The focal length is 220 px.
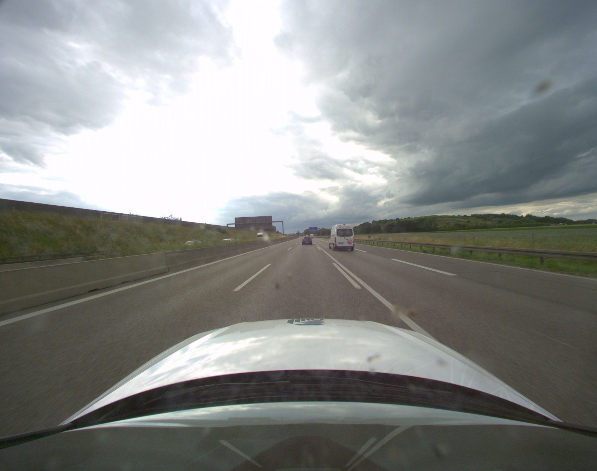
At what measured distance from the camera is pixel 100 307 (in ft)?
16.5

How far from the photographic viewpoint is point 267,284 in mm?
7042

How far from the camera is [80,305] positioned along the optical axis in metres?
5.23

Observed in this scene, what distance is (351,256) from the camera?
51.7 feet

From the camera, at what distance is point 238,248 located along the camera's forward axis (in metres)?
21.0

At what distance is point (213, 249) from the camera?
51.0 feet

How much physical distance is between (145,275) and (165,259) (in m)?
1.57

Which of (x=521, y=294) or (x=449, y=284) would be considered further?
(x=449, y=284)

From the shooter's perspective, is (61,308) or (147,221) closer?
(61,308)

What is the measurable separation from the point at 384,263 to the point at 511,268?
4997 millimetres

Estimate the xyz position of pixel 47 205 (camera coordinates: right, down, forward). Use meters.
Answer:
(-38.18, -4.20, 33.44)

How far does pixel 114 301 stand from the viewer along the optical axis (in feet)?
18.0

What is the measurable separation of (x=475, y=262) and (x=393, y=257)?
4482 mm

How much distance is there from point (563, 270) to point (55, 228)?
1959 inches

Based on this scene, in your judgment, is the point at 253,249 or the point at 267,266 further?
the point at 253,249

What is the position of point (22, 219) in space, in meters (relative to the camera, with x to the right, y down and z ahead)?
(-35.00, -1.78, 27.92)

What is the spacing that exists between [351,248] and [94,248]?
35.9 meters

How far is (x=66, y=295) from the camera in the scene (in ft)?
19.2

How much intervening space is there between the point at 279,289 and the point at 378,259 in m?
9.05

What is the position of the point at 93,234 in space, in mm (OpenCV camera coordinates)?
(-33032, 128, 35332)

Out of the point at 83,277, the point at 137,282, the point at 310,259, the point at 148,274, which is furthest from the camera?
the point at 310,259

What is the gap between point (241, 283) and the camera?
731cm

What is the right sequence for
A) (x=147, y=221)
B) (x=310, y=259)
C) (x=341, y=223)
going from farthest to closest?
(x=147, y=221) > (x=341, y=223) > (x=310, y=259)
